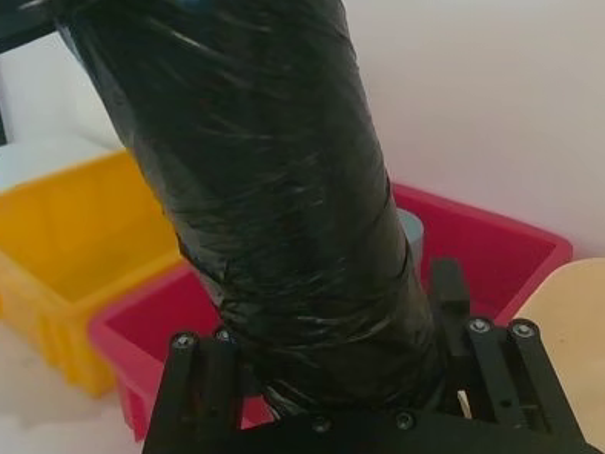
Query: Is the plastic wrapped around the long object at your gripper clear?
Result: No, the plastic is black.
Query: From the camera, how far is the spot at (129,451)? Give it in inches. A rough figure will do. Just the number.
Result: 13
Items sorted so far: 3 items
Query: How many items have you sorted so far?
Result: 3 items.
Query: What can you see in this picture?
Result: A long object wrapped in shiny black plastic is at my gripper, with a yellow bin and a red bin behind it on a pale surface.
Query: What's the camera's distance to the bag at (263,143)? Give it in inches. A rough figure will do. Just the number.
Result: 4
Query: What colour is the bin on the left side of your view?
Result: The bin on the left is yellow.
